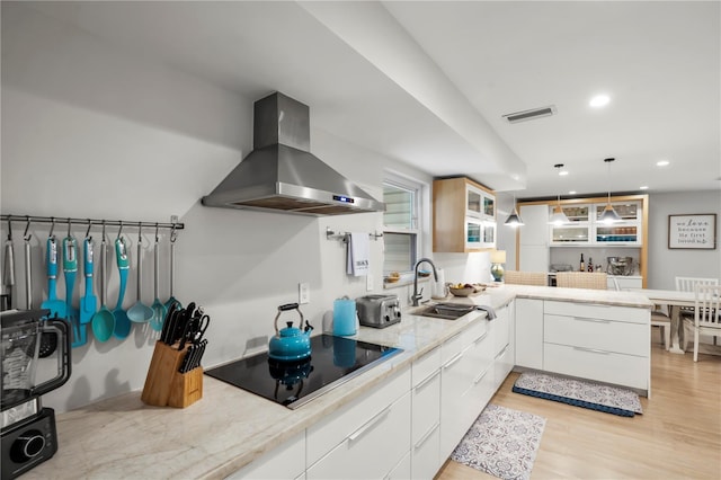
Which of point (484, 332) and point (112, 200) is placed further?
point (484, 332)

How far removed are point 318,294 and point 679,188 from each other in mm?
6920

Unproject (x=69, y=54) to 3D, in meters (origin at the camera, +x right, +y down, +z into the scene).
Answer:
(-0.93, -0.59, 1.11)

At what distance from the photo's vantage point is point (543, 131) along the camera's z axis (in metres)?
3.00

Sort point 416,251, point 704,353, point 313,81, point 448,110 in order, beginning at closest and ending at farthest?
point 313,81 → point 448,110 → point 416,251 → point 704,353

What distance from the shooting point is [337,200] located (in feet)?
4.81

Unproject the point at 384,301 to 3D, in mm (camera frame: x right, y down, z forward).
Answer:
(152, 386, 2172)

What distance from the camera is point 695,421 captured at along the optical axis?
2.58 m

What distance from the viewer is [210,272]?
1.48 metres

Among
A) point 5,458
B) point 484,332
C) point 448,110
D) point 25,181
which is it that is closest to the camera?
point 5,458

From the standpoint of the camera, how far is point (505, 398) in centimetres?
297

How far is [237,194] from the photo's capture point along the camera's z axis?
135 cm

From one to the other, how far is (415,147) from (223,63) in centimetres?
146

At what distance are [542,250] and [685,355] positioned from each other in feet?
9.81

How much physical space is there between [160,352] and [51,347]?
286 mm

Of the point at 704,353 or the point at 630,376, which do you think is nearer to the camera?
the point at 630,376

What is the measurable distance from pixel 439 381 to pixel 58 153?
1915 mm

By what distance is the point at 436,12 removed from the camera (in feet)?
5.01

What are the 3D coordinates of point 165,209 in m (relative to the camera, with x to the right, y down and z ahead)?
(-0.75, -0.12, 1.33)

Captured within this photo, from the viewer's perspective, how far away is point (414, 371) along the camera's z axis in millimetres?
1642

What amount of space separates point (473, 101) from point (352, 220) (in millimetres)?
1195

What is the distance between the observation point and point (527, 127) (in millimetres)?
2908

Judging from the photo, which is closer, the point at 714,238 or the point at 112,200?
the point at 112,200
